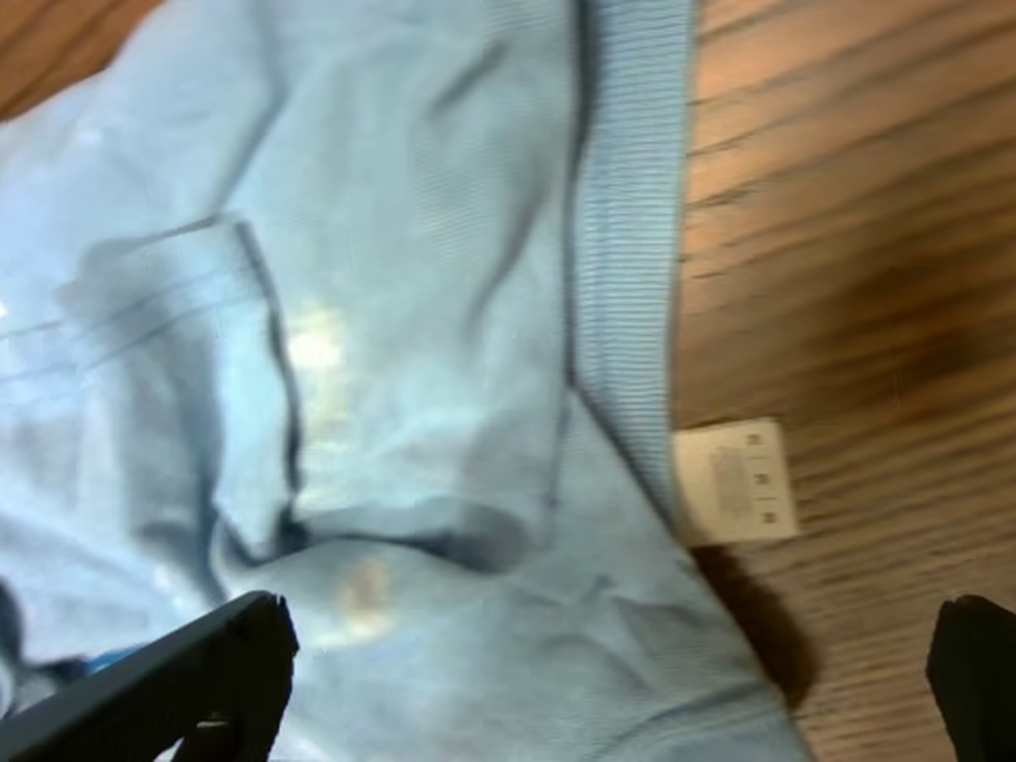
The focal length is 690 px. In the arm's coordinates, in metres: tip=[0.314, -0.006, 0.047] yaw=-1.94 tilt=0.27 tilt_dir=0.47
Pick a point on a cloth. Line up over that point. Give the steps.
Cloth: at (310, 242)
Spot straight below the gripper: (663, 483)
Offset right in the image ≈ -0.069 m
Offset up in the image ≈ 0.050 m
Image right, in the arm's axes = (cos(yaw), sin(yaw)) = (cos(-1.94), sin(-1.94)) = (-0.361, -0.933)
Image up, in the arm's axes = (-sin(yaw), cos(yaw)) = (0.933, -0.361)
Move = offset right * image right + offset up * image up = -0.069 * (-0.361, -0.933) + 0.050 * (0.933, -0.361) = (0.072, 0.046) m
Goal = tip + move = (0.314, -0.006) + (0.072, 0.046) = (0.386, 0.040) m
Length of the move = sqrt(0.072^2 + 0.046^2) = 0.085 m
Already lined up (within 0.02 m)? 0.085 >= 0.02, so no
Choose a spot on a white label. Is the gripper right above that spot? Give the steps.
White label: at (729, 456)
Spot straight below the gripper: (663, 483)
Offset right in the image ≈ 0.013 m
Offset up in the image ≈ 0.006 m
Image right, in the arm's axes = (cos(yaw), sin(yaw)) = (cos(-1.94), sin(-1.94)) = (-0.361, -0.933)
Image up, in the arm's axes = (-sin(yaw), cos(yaw)) = (0.933, -0.361)
Move = offset right * image right + offset up * image up = 0.013 * (-0.361, -0.933) + 0.006 * (0.933, -0.361) = (0.001, -0.014) m
Goal = tip + move = (0.314, -0.006) + (0.001, -0.014) = (0.315, -0.020) m
Length of the move = sqrt(0.001^2 + (-0.014)^2) = 0.014 m
Lined up (within 0.02 m)? 0.014 < 0.02, so yes
